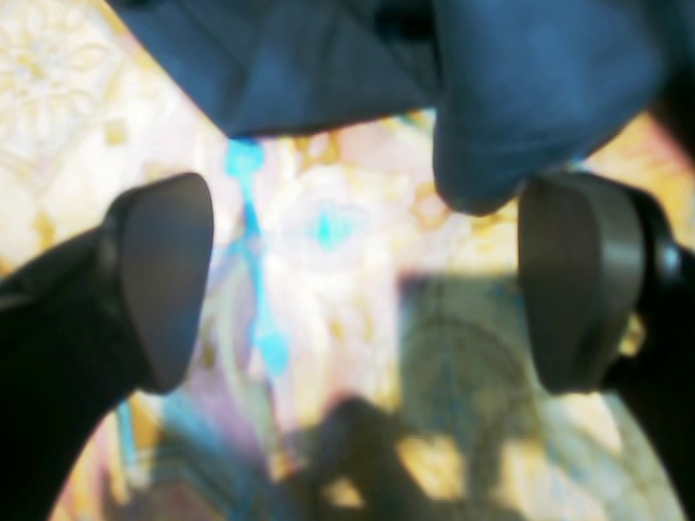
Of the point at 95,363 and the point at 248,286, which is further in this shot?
the point at 248,286

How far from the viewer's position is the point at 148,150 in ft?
0.487

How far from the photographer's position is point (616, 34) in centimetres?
10.4

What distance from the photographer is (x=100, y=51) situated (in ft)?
0.507

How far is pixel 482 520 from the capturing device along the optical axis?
11.6 centimetres

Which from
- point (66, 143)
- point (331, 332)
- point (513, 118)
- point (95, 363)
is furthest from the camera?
point (66, 143)

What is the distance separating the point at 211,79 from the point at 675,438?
133mm

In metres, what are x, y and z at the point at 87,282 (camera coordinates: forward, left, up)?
(0.077, 0.037, -0.003)

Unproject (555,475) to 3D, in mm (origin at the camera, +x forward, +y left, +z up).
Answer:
(112, -46, -47)

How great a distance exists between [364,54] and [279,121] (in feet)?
0.091

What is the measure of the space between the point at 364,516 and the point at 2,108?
15.8 centimetres

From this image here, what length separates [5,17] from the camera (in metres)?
0.165

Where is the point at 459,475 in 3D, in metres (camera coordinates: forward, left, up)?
(0.118, -0.026, -0.049)

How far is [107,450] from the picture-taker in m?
0.147

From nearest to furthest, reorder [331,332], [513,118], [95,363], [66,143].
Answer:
[95,363] → [513,118] → [331,332] → [66,143]

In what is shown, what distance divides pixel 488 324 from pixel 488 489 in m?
0.037

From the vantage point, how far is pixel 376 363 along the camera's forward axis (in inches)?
4.97

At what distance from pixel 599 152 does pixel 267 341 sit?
0.305ft

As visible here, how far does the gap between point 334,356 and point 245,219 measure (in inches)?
1.69

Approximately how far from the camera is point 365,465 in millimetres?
126

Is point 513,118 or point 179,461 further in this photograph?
point 179,461

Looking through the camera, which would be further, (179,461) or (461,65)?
(179,461)

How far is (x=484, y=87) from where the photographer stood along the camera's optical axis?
10.4cm
